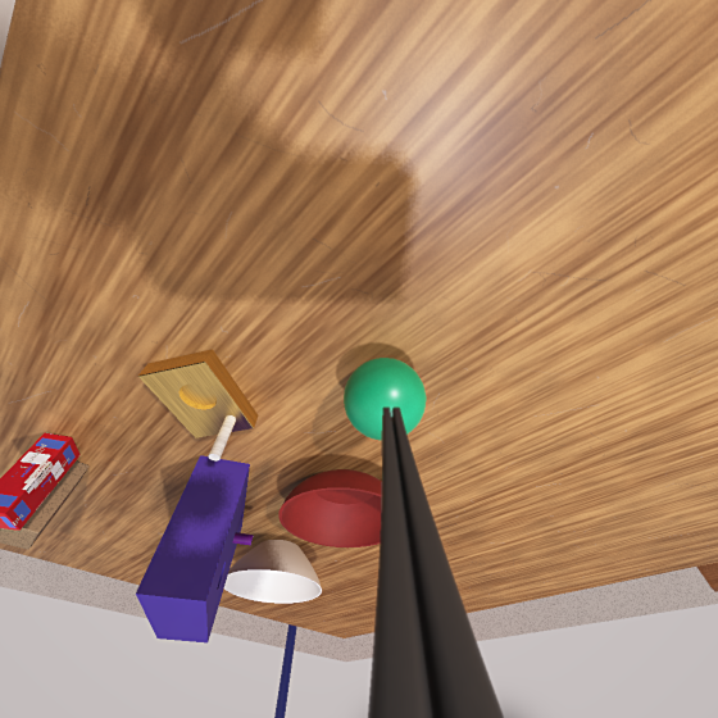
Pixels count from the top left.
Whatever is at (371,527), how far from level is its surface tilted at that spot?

59 degrees.

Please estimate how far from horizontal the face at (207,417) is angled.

0 degrees.

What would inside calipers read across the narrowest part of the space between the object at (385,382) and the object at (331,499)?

3 in.

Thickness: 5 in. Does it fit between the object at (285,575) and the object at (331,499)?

No.

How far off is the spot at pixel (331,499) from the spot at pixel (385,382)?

9 in.

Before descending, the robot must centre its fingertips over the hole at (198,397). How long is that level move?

6 in.

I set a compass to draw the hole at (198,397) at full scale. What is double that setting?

1 in.

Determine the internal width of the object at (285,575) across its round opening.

5 in.

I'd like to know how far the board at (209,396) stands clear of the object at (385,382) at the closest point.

3 in.

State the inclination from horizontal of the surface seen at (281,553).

51 degrees.

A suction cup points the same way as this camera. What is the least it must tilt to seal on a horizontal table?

39 degrees.

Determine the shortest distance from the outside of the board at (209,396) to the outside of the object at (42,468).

5 in.

